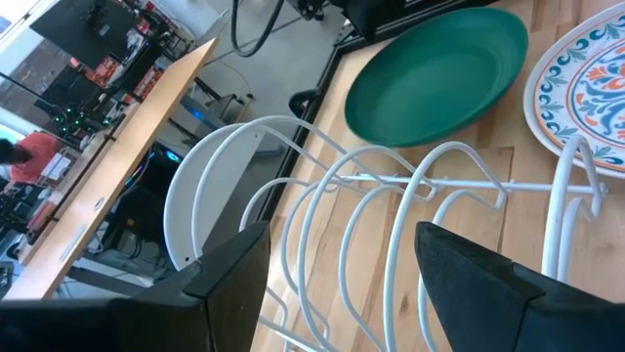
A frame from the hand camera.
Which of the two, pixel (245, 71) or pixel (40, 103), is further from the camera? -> Pixel (245, 71).
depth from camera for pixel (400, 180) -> About 1.4 feet.
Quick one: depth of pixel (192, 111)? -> About 7.0 feet.
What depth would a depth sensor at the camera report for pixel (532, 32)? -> About 1.4 feet.
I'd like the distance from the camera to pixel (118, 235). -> About 6.4 feet.
